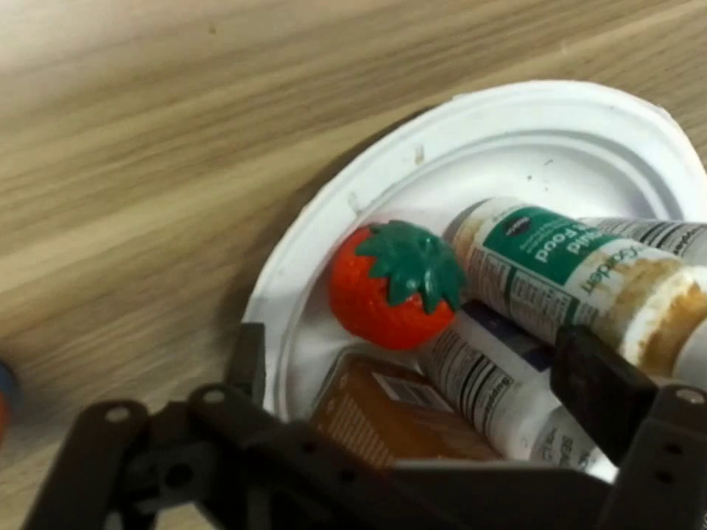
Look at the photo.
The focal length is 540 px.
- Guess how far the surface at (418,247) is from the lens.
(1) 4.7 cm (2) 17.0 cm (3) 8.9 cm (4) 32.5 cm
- 2
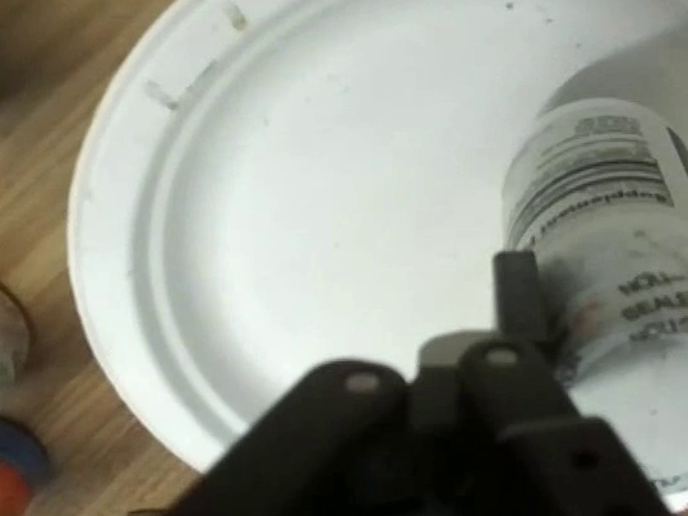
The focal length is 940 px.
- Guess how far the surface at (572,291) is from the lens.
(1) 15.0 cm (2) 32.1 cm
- 1
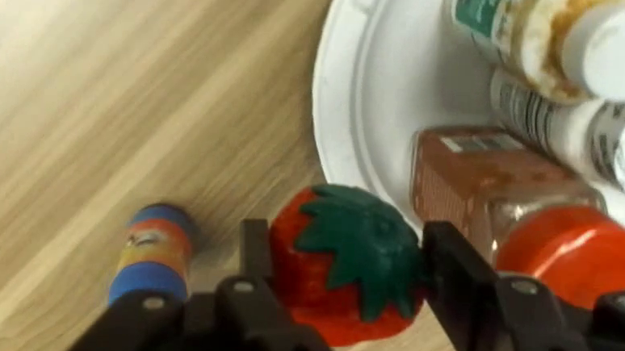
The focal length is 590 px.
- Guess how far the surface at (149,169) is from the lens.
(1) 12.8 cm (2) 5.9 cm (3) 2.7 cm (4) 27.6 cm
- 4
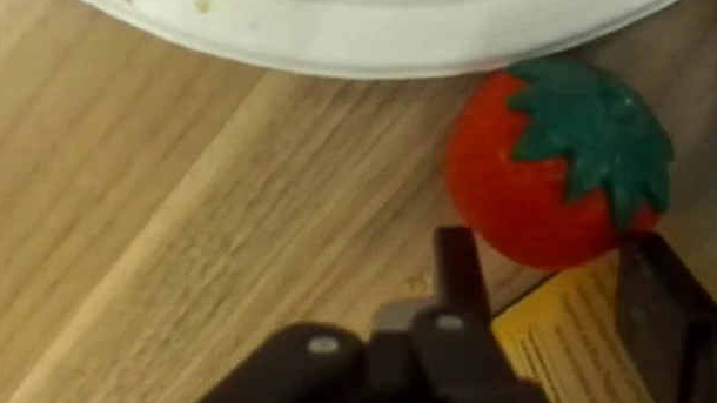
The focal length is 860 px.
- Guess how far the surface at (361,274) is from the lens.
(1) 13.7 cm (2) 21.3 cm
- 2
